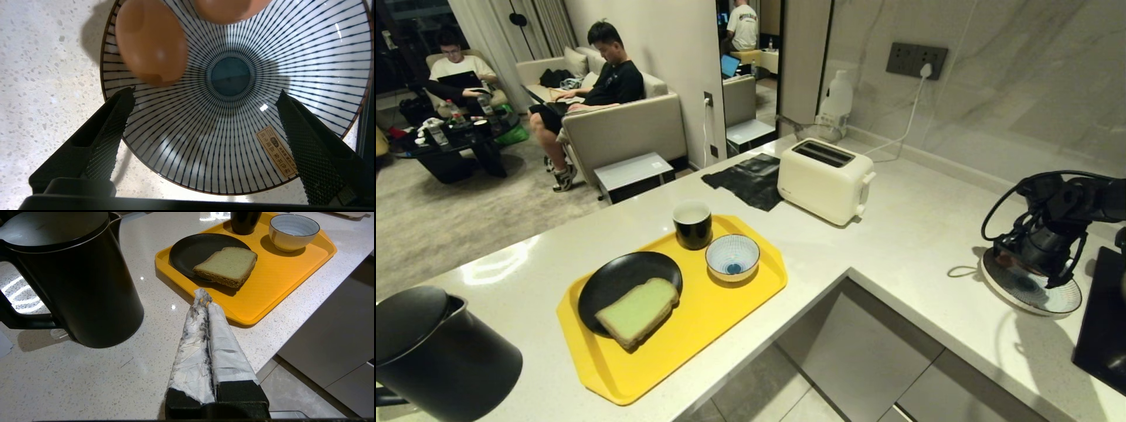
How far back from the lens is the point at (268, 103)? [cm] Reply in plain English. The camera is 15.6 cm from the point at (268, 103).
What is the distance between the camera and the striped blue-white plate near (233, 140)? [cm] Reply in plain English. Estimated at 16.0 cm.
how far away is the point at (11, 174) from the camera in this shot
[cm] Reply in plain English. Its depth is about 18.3 cm.
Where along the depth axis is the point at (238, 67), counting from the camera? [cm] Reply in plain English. I'd estimate 15.2 cm.
